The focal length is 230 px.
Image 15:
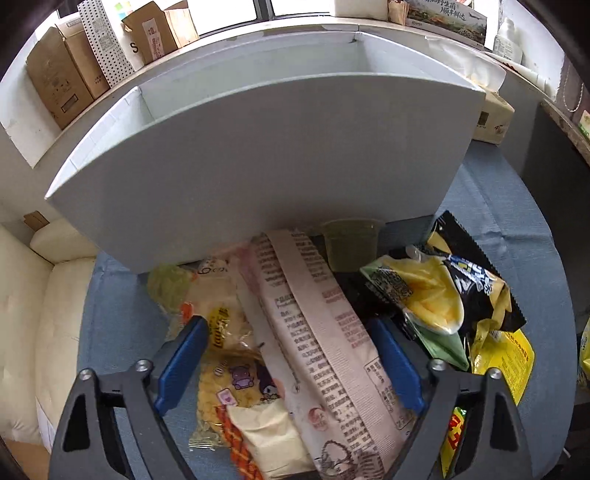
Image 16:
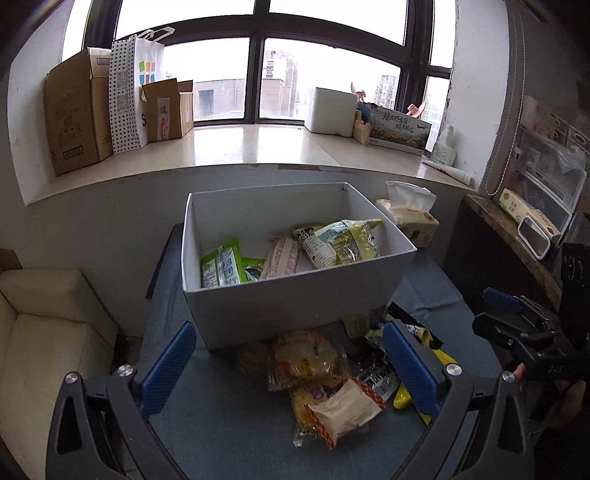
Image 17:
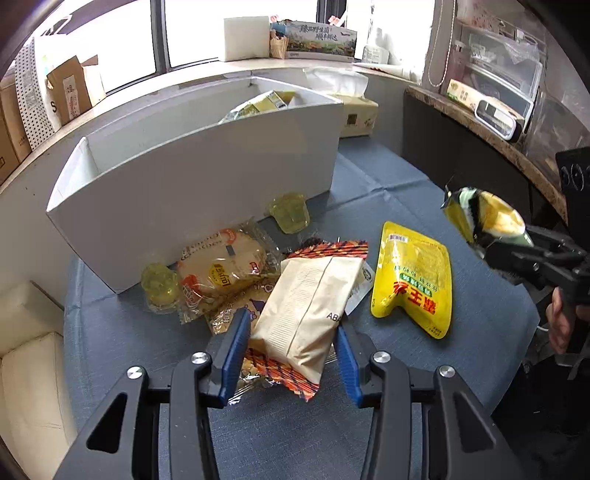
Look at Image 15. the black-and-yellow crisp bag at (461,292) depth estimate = 8.7 centimetres.
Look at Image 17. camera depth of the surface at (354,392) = 7.0 centimetres.
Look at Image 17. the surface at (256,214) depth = 23.4 centimetres.
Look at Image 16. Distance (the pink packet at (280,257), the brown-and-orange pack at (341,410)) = 24.0 centimetres.
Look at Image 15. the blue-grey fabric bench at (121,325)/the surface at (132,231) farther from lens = The blue-grey fabric bench at (121,325).
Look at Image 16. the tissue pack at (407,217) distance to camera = 42.2 centimetres.
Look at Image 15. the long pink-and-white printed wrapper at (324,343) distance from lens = 8.9 centimetres.
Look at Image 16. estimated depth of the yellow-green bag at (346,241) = 30.5 centimetres.
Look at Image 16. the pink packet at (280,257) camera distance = 35.9 centimetres.
